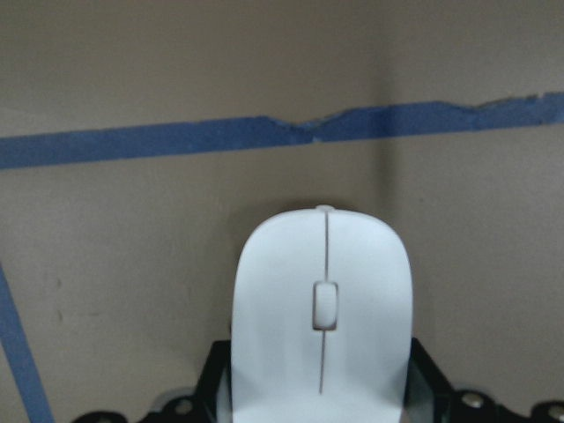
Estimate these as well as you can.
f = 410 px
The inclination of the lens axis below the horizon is 71 deg.
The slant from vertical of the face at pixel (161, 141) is 90 deg.
